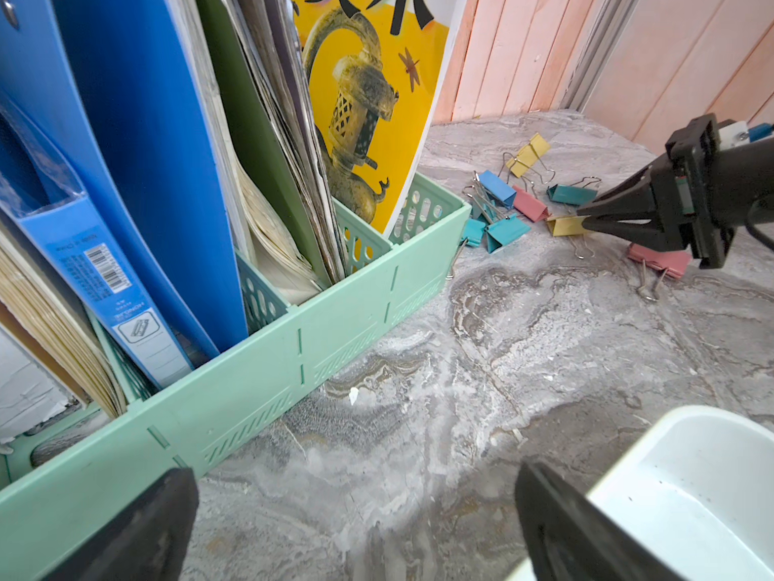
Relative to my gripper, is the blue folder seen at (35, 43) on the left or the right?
Left

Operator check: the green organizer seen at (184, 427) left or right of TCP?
Left

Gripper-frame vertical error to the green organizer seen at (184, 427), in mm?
45 millimetres down

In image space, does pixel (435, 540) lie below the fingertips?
Yep

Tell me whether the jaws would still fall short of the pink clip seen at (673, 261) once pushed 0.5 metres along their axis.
Nope

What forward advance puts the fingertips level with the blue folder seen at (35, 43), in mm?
44 millimetres

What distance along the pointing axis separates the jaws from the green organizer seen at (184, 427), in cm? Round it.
6 centimetres

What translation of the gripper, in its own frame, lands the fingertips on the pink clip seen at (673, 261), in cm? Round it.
33 centimetres to the right; 5 centimetres down; 27 centimetres forward

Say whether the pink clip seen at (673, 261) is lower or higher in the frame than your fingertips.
Higher

